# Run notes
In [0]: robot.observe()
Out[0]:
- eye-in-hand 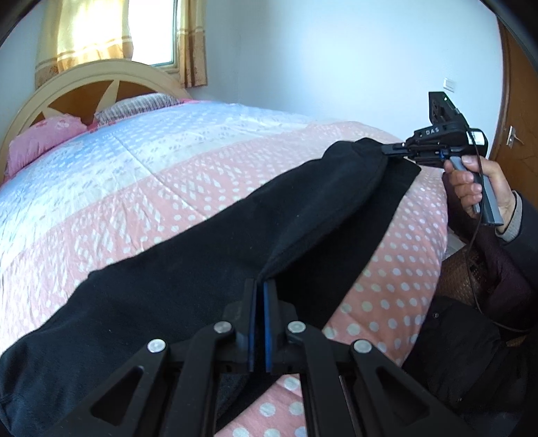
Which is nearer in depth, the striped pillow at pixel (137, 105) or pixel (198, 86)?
the striped pillow at pixel (137, 105)

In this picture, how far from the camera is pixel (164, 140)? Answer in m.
0.512 meters

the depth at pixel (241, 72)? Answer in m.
1.862 meters

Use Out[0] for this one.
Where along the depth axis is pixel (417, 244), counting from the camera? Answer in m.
0.228 meters

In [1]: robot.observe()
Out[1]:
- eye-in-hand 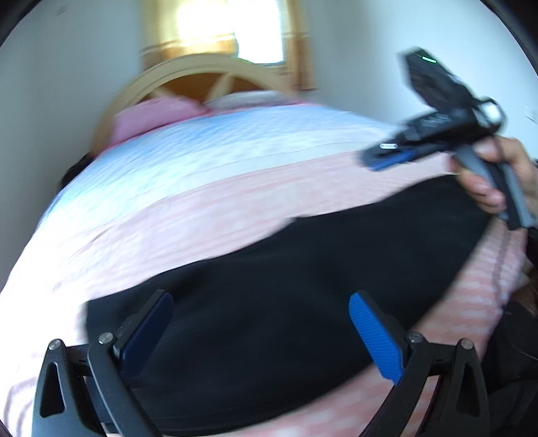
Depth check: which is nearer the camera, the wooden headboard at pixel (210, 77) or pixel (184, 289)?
pixel (184, 289)

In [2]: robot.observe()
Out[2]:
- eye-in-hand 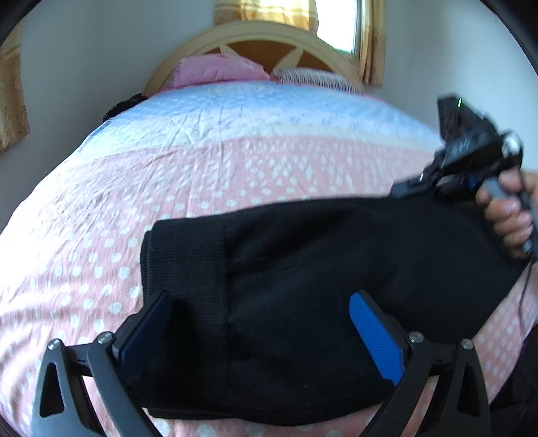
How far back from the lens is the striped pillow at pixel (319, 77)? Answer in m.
1.270 meters

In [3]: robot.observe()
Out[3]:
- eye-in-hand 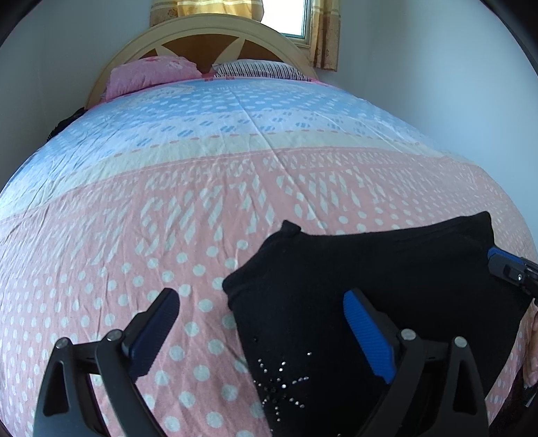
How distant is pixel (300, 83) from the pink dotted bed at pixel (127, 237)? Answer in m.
1.263 meters

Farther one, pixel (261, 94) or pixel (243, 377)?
pixel (261, 94)

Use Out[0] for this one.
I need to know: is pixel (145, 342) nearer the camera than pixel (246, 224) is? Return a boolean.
true

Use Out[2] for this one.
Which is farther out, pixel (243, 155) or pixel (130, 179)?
pixel (243, 155)

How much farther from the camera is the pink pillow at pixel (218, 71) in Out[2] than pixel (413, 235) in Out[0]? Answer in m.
0.798 meters

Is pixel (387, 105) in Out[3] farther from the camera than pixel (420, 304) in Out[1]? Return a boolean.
true

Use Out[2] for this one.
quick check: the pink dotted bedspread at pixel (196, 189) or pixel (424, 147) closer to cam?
the pink dotted bedspread at pixel (196, 189)

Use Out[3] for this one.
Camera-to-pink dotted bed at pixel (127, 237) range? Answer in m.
0.162 meters

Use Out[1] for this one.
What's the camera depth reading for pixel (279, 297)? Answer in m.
0.168 meters

